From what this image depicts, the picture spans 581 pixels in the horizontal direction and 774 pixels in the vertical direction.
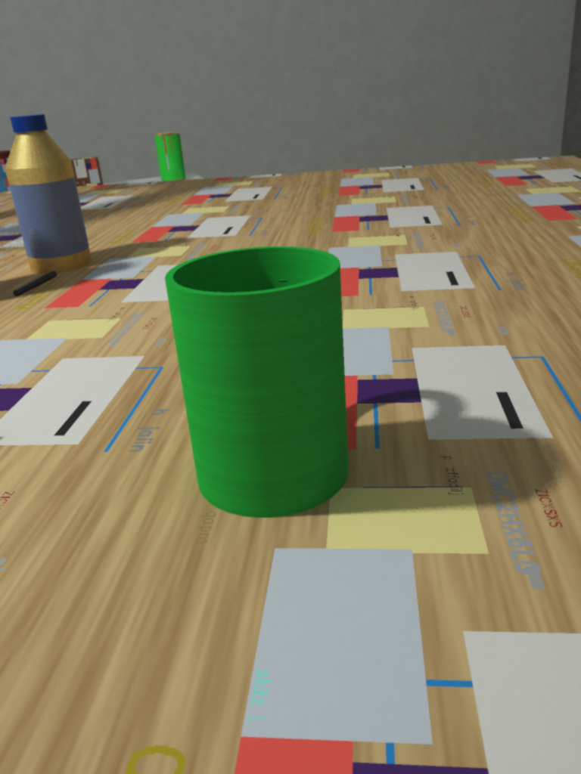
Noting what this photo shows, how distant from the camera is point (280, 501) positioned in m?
0.252

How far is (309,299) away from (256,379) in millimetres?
33

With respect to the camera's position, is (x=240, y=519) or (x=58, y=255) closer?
(x=240, y=519)

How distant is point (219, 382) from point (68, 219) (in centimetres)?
45.3

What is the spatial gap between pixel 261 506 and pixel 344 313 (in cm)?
23.8

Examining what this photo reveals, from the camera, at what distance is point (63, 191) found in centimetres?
60.6

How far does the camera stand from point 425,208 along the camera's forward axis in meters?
0.780

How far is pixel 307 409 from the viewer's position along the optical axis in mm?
240

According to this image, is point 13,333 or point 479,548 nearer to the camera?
point 479,548

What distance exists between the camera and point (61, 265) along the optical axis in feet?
2.056

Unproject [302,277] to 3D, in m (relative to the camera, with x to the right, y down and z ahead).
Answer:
(0.005, -0.046, 0.272)

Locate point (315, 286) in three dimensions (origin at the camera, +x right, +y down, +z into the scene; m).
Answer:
(0.009, -0.035, 0.225)

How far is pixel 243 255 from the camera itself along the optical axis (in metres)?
0.274

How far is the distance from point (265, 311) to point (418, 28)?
14.337ft

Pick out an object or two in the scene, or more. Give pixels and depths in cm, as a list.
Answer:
- mug [262,376]: 22.9 cm
- bottle [45,199]: 60.0 cm

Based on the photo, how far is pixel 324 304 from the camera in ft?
0.756

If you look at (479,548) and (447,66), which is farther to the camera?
(447,66)

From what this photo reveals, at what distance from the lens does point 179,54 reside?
3576 mm
